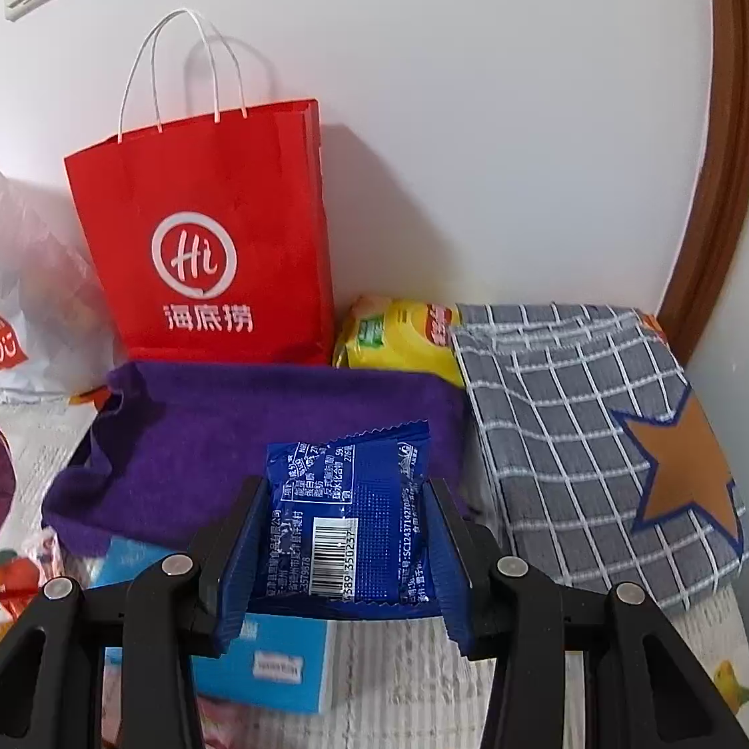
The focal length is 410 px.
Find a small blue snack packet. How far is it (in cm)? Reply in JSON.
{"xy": [345, 536], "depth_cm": 10.0}
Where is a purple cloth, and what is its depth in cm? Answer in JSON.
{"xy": [164, 460], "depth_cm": 34.6}
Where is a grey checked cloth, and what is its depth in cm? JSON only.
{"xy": [545, 373], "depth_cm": 37.2}
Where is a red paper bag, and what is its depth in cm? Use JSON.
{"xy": [201, 214], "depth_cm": 29.9}
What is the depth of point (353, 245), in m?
0.429
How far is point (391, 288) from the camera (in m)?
0.460
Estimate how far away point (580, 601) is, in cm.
6.5
